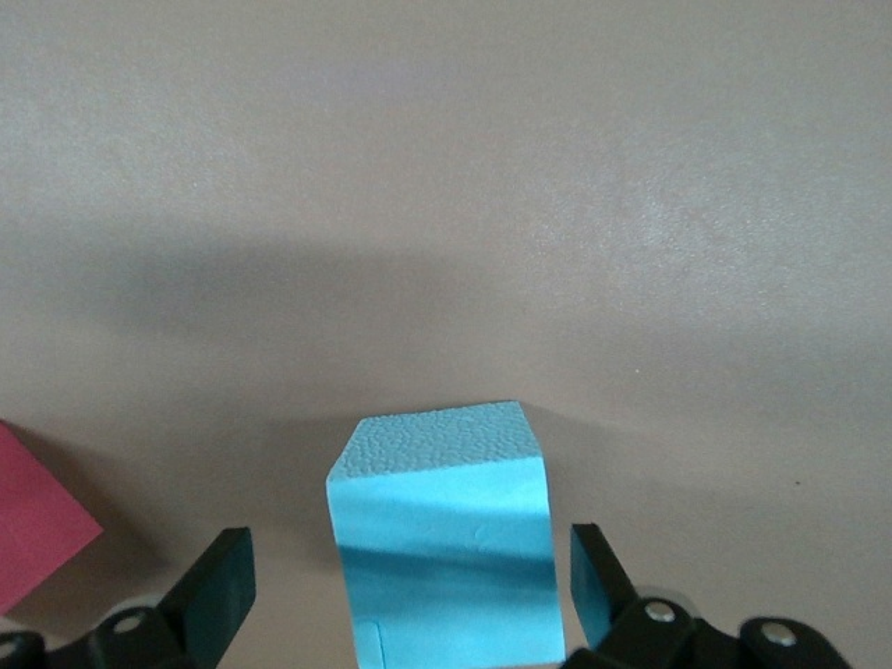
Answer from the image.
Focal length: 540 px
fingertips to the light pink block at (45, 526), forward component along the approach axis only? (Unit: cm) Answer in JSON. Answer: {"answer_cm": 2.9}
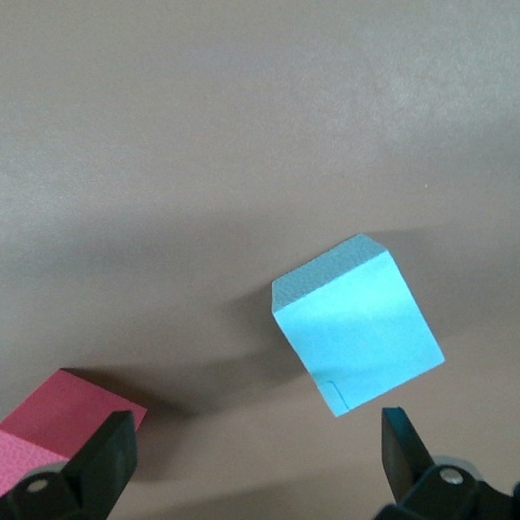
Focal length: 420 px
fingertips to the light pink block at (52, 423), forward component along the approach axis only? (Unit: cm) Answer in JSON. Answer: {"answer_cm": 5.0}
